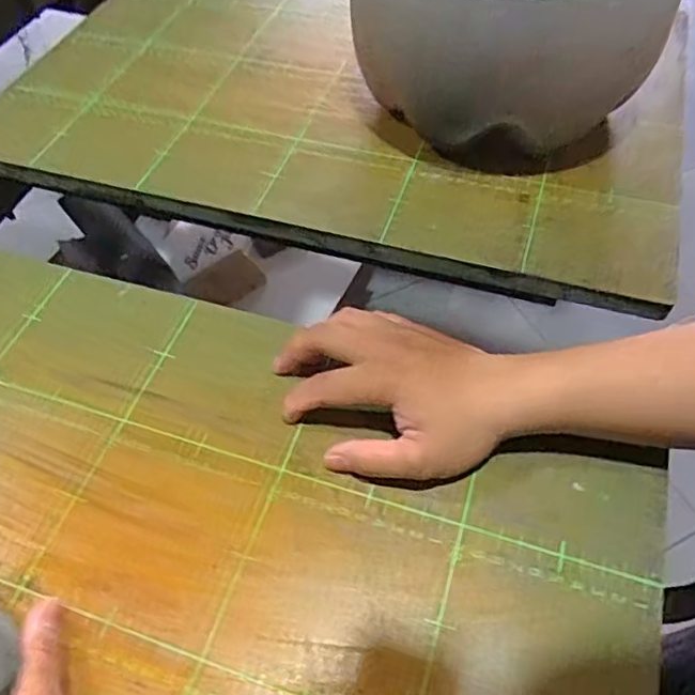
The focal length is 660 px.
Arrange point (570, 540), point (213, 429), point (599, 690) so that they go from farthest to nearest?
1. point (213, 429)
2. point (570, 540)
3. point (599, 690)

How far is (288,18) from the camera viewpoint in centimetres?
67.3

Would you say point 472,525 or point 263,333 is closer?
point 472,525

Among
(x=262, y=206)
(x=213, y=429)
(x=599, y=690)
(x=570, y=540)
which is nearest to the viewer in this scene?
(x=599, y=690)

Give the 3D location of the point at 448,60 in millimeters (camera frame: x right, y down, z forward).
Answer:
(72, -205, 461)

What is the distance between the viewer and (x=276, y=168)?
52.6cm

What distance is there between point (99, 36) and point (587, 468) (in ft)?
2.02

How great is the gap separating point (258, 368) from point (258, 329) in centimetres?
3.1

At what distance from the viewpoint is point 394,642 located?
316 millimetres

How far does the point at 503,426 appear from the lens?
342 mm

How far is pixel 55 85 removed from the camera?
60.6cm

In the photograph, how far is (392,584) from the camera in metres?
0.33

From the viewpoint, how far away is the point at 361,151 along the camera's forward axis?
535 mm

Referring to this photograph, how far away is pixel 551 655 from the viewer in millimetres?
309

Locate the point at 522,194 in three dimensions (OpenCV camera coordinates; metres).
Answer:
(0.133, -0.117, 0.498)

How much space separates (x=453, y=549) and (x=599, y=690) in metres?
0.09

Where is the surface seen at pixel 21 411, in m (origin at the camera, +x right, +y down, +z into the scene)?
(-0.196, 0.038, 0.394)

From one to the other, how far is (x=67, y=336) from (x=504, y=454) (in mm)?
286

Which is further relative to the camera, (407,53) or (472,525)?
(407,53)

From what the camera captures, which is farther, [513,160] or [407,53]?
[513,160]

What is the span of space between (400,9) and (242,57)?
0.770ft

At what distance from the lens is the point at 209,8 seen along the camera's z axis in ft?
2.33

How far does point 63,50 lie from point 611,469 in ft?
2.04
